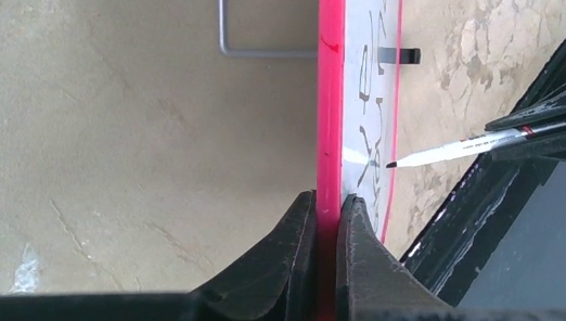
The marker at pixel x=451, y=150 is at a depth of 26 cm.
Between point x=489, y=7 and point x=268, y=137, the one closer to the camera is point x=268, y=137.
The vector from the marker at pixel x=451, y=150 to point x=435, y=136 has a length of 20 cm.
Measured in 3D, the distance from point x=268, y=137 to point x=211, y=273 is 11 cm.
